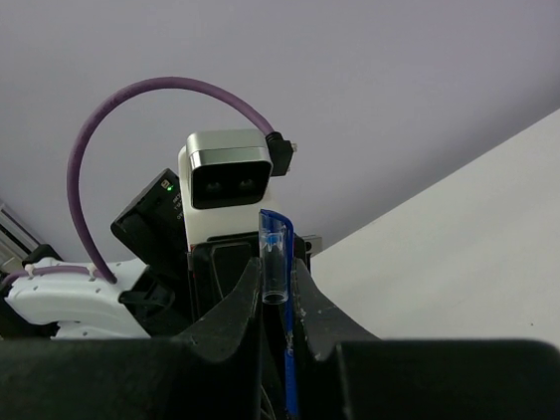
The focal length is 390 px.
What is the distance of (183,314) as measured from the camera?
316 mm

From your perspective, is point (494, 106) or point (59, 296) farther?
point (494, 106)

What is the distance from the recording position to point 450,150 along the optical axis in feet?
2.43

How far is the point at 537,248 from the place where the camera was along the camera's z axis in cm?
49.1

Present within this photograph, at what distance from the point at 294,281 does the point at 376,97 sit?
0.61m

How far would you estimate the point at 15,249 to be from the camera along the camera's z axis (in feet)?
2.05

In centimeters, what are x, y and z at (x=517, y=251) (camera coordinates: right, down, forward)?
(31.1, 5.4, 50.2)

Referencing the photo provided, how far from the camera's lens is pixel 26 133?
578 millimetres

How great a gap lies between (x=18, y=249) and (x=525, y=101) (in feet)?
3.07

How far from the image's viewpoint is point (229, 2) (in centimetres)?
56.0

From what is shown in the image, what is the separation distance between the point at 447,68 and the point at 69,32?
23.42 inches

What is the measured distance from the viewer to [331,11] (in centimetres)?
59.3

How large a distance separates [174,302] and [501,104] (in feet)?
2.30

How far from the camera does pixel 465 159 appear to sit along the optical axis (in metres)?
0.76

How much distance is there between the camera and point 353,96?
657 millimetres

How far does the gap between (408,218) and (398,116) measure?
182 mm

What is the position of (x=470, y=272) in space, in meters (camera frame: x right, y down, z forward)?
(0.255, 0.083, 0.514)

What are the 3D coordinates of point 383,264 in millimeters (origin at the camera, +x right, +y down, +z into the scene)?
(162, 85, 605)

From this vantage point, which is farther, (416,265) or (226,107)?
(226,107)

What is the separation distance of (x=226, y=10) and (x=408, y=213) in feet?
1.42

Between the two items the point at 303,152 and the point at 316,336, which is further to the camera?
the point at 303,152

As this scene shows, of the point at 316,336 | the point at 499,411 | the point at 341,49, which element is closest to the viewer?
the point at 499,411

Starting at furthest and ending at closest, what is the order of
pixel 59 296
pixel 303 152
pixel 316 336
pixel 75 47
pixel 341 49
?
pixel 303 152 → pixel 341 49 → pixel 75 47 → pixel 59 296 → pixel 316 336
